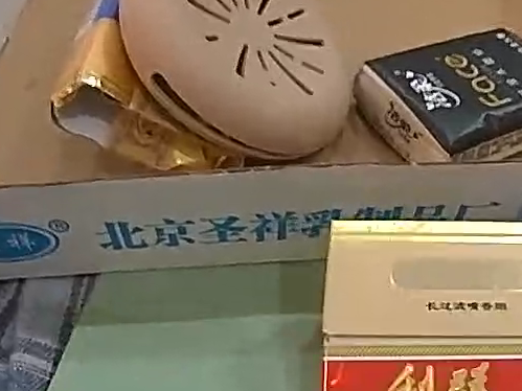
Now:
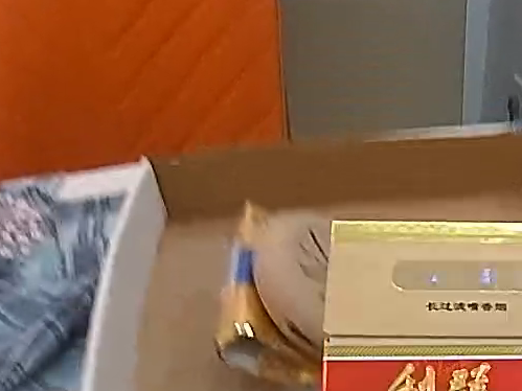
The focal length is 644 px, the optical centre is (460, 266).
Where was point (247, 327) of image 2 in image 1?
[96, 79]
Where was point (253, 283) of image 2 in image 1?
[117, 18]
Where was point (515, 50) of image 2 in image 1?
out of view
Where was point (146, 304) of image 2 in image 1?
out of view
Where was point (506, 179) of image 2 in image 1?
out of view
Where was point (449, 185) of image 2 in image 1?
out of view
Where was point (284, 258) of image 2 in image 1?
out of view
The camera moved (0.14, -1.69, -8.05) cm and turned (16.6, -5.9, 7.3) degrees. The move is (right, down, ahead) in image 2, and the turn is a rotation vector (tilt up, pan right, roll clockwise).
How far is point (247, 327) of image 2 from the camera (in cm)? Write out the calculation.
Match in image 1: (96, 79)
Lens distortion: too large to triangulate
Depth by eye ≈ 23.3 cm
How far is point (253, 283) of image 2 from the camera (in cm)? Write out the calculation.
Match in image 1: (117, 18)
Lens distortion: too large to triangulate
Depth by eye ≈ 24.9 cm
